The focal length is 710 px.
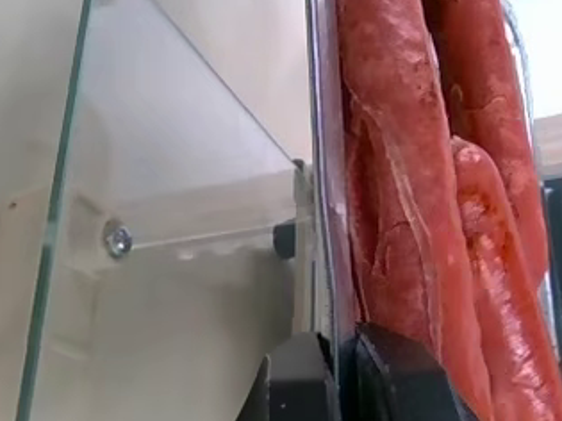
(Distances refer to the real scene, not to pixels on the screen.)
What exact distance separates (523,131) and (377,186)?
4.9 cm

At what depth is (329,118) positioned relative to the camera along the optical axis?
0.107 meters

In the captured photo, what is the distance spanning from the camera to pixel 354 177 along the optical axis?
107mm

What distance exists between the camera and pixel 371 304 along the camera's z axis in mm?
99

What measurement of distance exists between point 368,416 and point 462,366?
0.028m

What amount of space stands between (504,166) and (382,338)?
0.062 metres

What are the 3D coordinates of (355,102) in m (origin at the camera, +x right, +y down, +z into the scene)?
(0.011, -0.016, 0.108)

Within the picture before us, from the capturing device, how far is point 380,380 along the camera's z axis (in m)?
0.073

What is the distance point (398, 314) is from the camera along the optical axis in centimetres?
9.7

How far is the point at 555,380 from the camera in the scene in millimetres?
117

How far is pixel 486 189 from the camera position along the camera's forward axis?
11.9 cm

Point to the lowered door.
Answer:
(154, 396)

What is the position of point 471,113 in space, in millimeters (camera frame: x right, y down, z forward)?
(36, -18, 136)

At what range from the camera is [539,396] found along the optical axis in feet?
0.368
